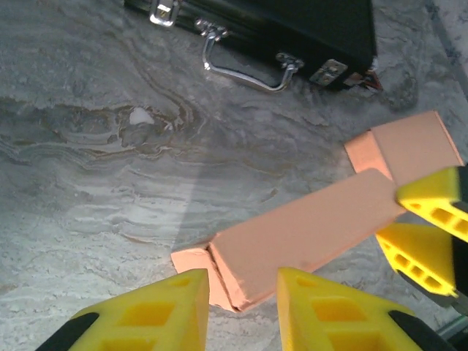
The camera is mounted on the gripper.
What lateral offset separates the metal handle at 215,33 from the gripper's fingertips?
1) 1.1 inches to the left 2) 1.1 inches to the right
1)
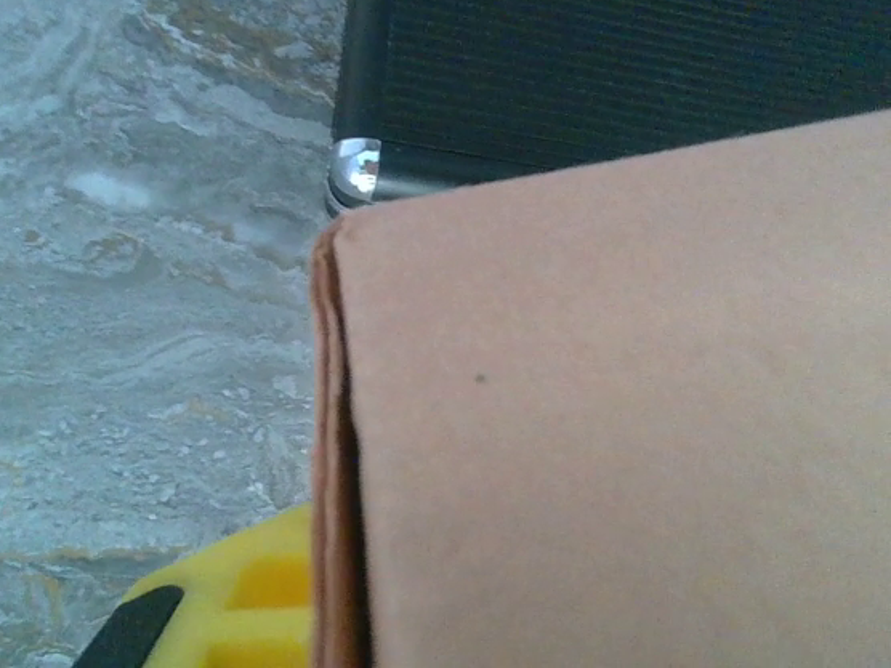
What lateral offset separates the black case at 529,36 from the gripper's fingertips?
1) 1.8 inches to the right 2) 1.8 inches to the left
1)
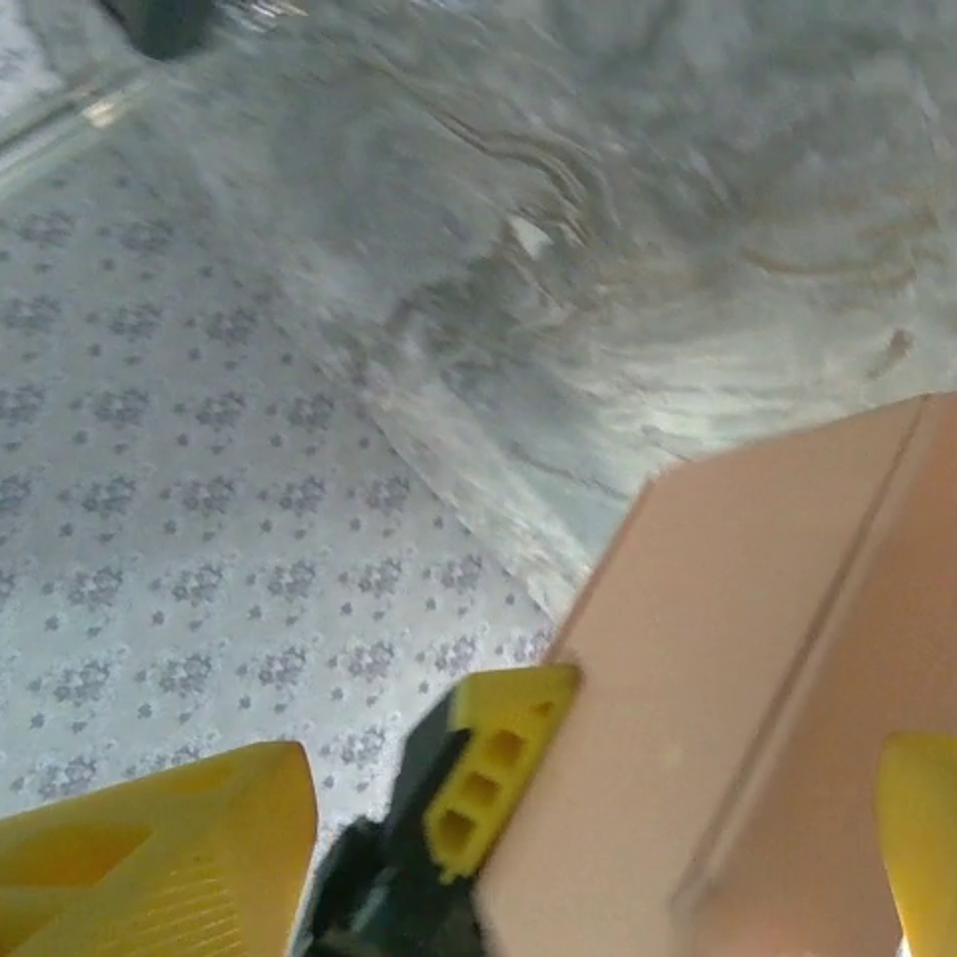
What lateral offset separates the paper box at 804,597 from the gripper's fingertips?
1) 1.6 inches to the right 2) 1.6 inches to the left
1)
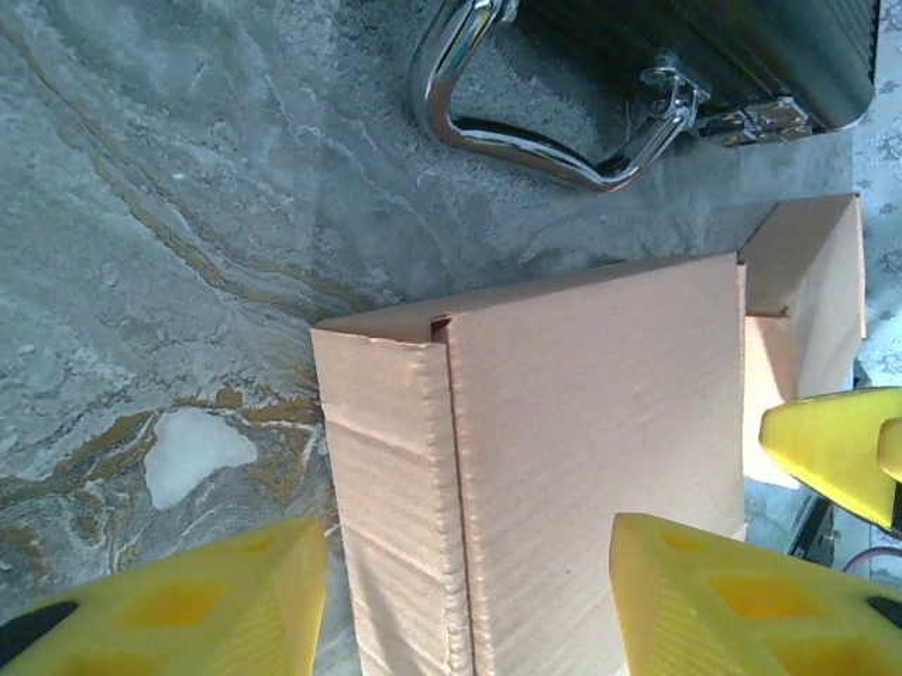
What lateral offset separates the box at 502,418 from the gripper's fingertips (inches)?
0.3 inches to the right
